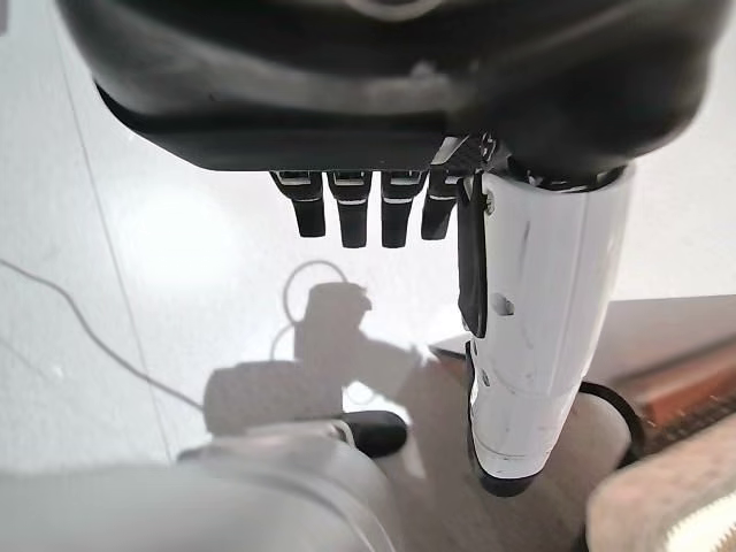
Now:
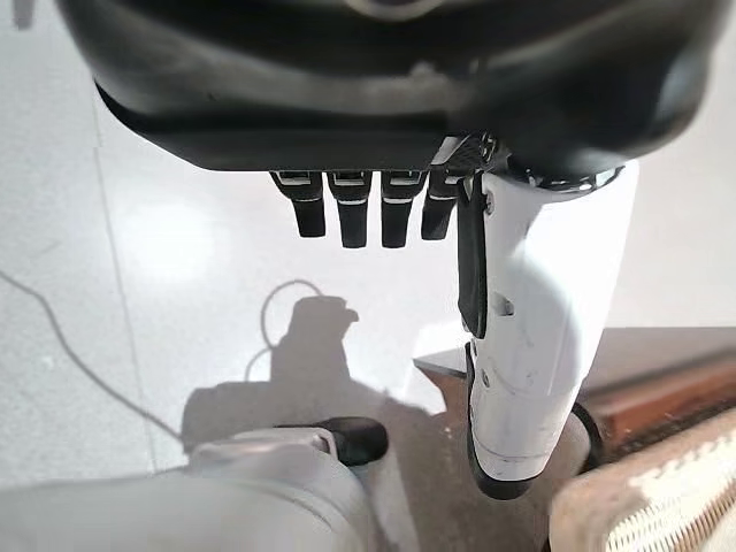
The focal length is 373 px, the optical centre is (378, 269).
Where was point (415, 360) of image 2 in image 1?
[431, 346]
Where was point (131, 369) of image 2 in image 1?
[142, 374]
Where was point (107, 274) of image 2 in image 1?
[108, 279]
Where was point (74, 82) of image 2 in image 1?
[56, 82]
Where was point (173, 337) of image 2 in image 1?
[180, 339]
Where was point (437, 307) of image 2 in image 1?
[450, 294]
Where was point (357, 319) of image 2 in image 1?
[370, 307]
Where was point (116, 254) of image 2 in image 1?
[116, 258]
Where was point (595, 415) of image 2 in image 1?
[632, 401]
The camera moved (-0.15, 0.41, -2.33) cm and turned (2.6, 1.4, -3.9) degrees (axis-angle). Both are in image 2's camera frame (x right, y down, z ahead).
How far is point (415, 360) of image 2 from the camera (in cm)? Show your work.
Same point in image 1: (431, 346)
Lens distortion: small
With the camera's turn undone = (431, 346) rotated by (-2.6, -1.4, 3.9) degrees = (416, 367)
Disparity in y = 367 − 360 = 7 px, too small to triangulate
Estimated depth ≈ 57.7 cm
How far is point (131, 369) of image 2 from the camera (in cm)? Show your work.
Same point in image 1: (142, 374)
Lens distortion: small
With the camera's turn undone = (142, 374) rotated by (-2.6, -1.4, 3.9) degrees = (118, 377)
Disparity in x = 118 − 131 = -13 px
Pixels from centre = 118 − 378 = -260 px
Depth = (focal length × move right − pixels from centre × move ahead) ÷ disparity = (373 × (-0.15) − (-260) × (-2.33)) ÷ (-13) = (-55.95 − 605.8) ÷ (-13) = -661.75 ÷ (-13) = 50.9 cm
